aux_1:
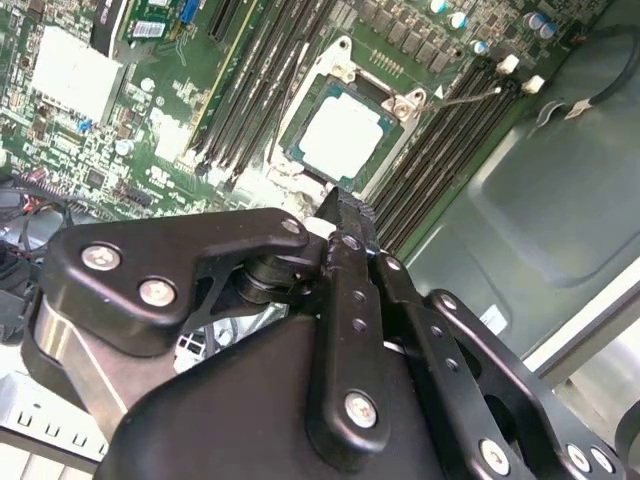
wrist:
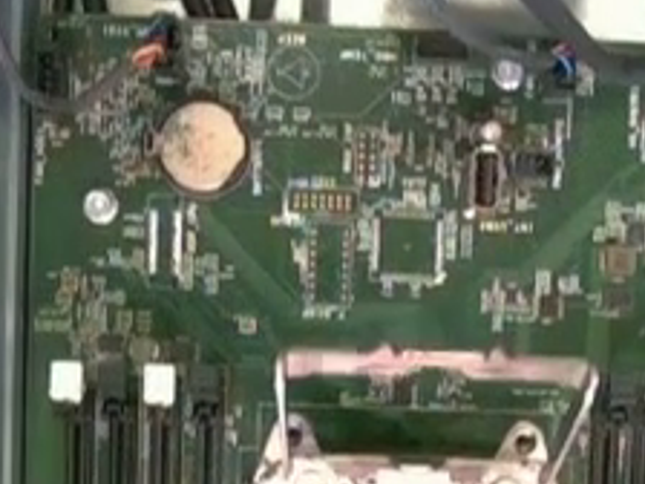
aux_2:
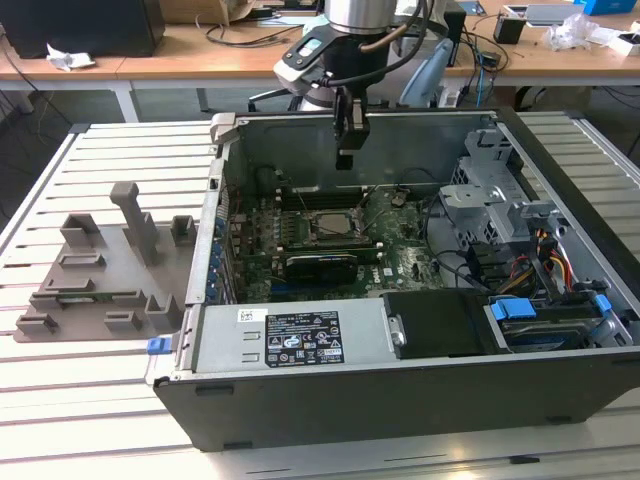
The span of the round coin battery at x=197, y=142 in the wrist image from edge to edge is 2.1 cm.
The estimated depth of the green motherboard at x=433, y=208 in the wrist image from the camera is 27.3 cm.
